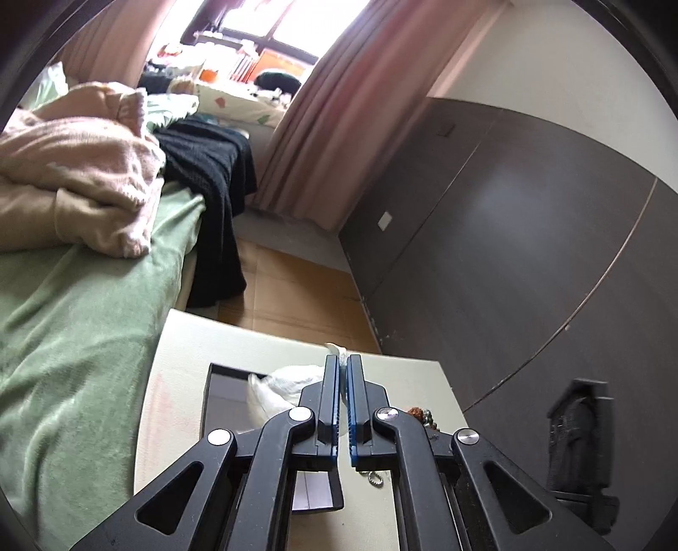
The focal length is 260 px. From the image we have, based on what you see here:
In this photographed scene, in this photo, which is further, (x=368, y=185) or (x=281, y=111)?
(x=368, y=185)

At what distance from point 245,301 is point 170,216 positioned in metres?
0.588

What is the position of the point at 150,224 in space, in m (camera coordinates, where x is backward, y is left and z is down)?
(-0.315, 0.295, -0.109)

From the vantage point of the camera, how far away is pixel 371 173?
145.7 cm

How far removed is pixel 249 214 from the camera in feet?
4.593

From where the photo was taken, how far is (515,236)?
0.666 metres

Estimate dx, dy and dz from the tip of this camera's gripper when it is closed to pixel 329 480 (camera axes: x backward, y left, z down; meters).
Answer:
(-0.033, 0.009, 0.108)

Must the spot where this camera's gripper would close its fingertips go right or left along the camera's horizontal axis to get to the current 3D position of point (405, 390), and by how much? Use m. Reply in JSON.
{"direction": "right", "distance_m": 0.093}

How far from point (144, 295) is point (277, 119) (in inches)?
54.13

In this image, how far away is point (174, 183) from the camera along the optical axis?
42.6 cm

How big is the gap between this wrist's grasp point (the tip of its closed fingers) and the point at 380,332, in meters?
1.034

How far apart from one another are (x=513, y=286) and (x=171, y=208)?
86.4cm

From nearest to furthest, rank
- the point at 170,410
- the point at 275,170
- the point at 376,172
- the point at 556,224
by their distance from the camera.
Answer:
the point at 170,410, the point at 556,224, the point at 275,170, the point at 376,172

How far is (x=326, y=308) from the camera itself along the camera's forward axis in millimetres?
1131

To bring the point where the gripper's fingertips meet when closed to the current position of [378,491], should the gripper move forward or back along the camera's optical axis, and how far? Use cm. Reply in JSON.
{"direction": "forward", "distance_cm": 8.1}

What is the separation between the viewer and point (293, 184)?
54.61 inches

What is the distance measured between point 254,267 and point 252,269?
0.097ft

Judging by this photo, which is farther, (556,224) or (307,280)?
(307,280)

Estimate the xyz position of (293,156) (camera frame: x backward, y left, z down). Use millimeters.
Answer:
(-1270, 261, -755)

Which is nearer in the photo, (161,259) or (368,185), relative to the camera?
(161,259)

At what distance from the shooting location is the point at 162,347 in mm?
212

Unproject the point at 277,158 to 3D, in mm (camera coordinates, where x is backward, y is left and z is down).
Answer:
(-1250, 343, -736)

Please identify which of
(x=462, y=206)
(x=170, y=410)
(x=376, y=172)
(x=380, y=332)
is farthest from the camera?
(x=376, y=172)

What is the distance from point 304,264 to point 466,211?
81.0 cm

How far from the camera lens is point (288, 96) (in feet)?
3.897

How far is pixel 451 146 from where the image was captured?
98.3cm

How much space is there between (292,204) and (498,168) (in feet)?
3.769
